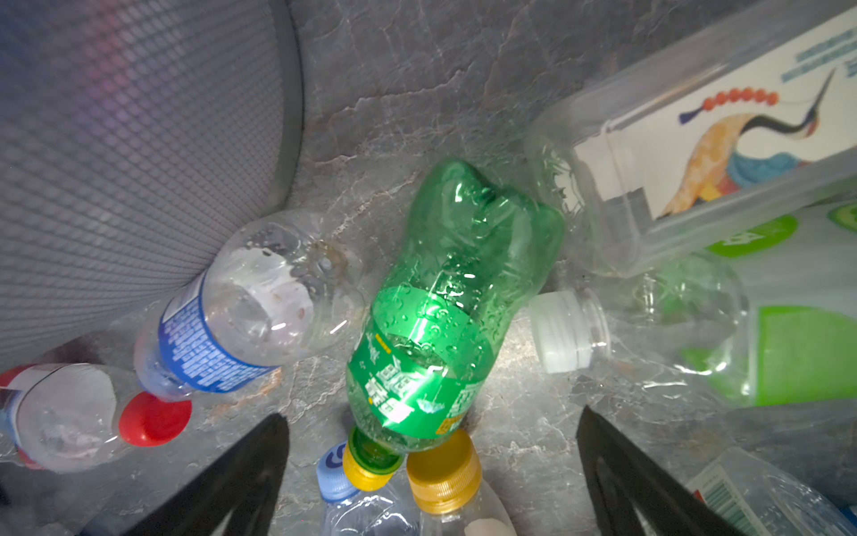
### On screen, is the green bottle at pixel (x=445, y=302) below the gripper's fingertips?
no

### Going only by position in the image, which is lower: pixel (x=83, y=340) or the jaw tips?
the jaw tips

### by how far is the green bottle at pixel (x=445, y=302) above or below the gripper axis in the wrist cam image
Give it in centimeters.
2.4 centimeters up

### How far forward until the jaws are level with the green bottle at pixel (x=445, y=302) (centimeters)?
~3.1 centimeters

